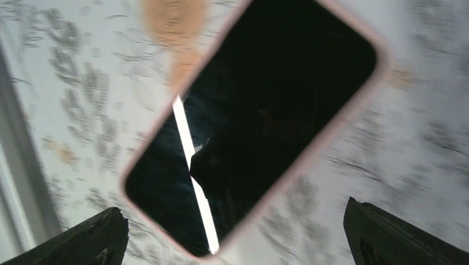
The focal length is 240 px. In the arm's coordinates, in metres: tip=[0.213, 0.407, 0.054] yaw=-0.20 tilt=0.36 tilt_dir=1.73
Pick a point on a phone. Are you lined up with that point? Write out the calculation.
Phone: pixel (290, 66)
Where the gripper would land: (251, 185)
Error right in the image ≈ 0.021 m
Error up in the image ≈ 0.067 m
Image right, in the arm's axes = (cos(yaw), sin(yaw)) = (cos(-0.20), sin(-0.20)) = (0.980, -0.199)
Image up, in the arm's axes = (-sin(yaw), cos(yaw)) = (0.199, 0.980)
Move = error right × image right + error up × image up = 0.021 × (0.980, -0.199) + 0.067 × (0.199, 0.980) = (0.034, 0.061) m
Target = tip + move = (0.213, 0.407) + (0.034, 0.061) = (0.247, 0.468) m
Length of the move = √(0.034² + 0.061²) = 0.070 m
Lined up (within 0.02 m)? 0.070 ≥ 0.02, so no
